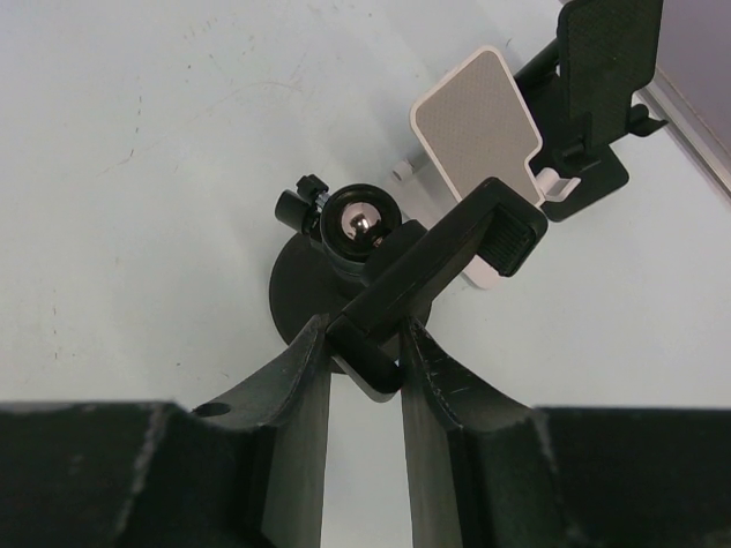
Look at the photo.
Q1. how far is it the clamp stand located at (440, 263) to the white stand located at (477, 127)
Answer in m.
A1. 0.132 meters

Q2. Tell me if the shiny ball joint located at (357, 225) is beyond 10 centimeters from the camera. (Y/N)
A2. Y

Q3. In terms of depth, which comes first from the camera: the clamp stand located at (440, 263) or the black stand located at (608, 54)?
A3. the clamp stand

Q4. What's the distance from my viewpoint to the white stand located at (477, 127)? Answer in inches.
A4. 9.5 inches

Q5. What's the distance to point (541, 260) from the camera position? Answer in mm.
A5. 331 millimeters

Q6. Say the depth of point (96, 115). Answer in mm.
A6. 357 millimeters

